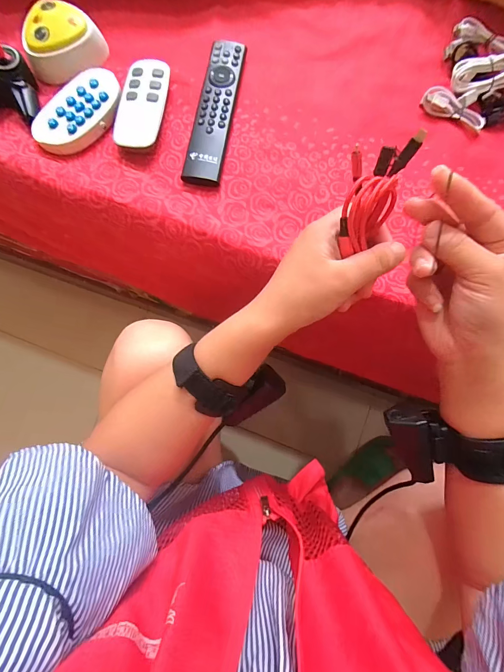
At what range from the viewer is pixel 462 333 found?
218 millimetres

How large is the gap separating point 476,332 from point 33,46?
52.8 cm

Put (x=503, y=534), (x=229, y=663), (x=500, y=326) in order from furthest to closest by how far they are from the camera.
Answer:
(x=503, y=534) → (x=500, y=326) → (x=229, y=663)

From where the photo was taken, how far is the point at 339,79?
373 millimetres

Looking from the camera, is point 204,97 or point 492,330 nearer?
point 492,330

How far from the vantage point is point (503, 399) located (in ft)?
0.708

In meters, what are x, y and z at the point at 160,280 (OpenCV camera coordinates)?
(-0.135, -0.082, 0.461)

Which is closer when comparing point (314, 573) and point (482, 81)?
point (314, 573)

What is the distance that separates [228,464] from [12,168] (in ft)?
1.485

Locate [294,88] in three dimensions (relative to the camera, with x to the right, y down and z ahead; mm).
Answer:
(50, -290, 366)

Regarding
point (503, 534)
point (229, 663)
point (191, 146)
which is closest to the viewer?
point (229, 663)

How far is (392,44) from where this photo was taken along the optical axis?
382mm

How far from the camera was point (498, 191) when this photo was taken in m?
0.346

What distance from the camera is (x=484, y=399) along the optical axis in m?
0.222

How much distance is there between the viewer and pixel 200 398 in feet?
0.846

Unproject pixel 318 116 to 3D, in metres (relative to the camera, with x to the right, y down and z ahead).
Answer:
(0.077, -0.253, 0.359)

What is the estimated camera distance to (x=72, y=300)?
1266 millimetres

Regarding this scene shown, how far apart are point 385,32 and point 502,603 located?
0.581 m

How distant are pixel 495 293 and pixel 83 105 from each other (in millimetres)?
439

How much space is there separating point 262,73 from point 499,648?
558mm

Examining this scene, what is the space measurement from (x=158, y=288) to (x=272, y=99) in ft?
0.958

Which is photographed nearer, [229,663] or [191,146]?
[229,663]

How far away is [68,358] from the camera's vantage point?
1.339m
